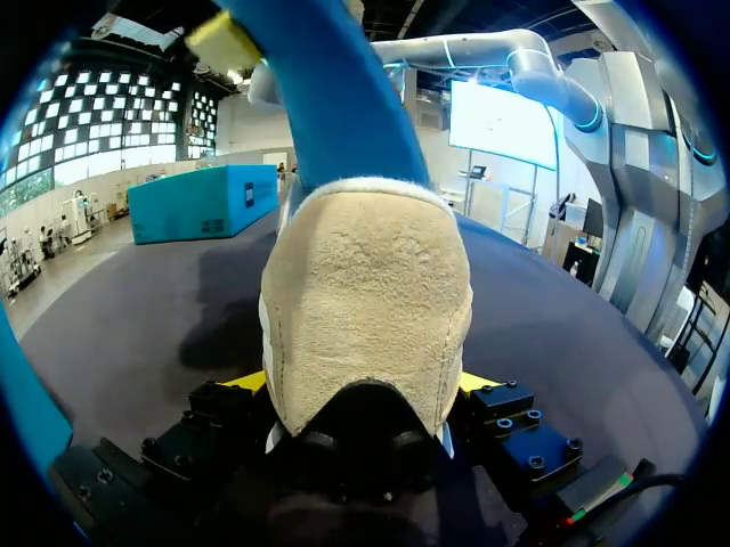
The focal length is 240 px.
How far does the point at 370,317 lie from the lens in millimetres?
72

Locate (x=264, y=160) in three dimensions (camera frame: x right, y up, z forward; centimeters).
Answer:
(-262.2, 316.2, 546.7)

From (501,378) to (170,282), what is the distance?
36.7 cm

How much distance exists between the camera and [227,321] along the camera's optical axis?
7.32 inches

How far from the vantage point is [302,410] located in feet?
0.227

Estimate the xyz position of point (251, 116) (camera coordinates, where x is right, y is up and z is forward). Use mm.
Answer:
(-3026, 4416, 4949)

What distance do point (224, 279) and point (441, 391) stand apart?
26.8 cm

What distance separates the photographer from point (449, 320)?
0.076 metres

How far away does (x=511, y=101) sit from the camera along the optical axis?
130.5cm

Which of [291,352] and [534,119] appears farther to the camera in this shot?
[534,119]

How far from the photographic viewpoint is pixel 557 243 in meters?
2.173

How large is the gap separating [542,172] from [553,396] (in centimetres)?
353.2

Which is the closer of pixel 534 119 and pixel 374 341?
pixel 374 341

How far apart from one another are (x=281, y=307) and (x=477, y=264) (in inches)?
13.27

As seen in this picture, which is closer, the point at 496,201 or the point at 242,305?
the point at 242,305

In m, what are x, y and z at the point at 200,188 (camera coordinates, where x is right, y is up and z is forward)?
(-0.304, 0.169, 0.353)

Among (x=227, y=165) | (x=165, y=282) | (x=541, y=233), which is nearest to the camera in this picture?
(x=165, y=282)

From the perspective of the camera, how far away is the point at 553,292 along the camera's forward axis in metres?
0.273

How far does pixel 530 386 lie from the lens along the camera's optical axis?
132mm

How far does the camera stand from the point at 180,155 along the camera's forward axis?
433.1cm

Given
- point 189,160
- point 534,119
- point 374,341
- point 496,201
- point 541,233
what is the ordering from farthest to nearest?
point 189,160 > point 496,201 > point 541,233 > point 534,119 > point 374,341

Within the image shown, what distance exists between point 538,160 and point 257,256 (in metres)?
2.212

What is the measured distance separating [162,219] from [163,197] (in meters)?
0.047
